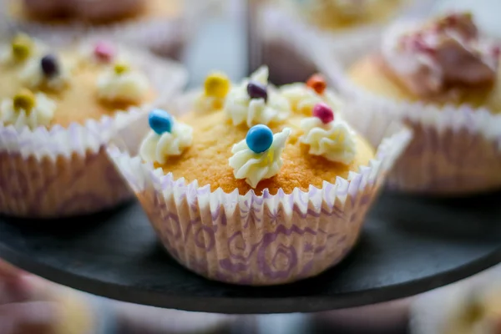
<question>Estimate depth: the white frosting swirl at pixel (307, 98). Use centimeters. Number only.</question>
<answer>25.8</answer>
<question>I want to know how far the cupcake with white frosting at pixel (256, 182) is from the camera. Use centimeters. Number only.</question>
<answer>23.1</answer>
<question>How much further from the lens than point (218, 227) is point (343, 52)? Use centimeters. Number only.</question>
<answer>10.8</answer>
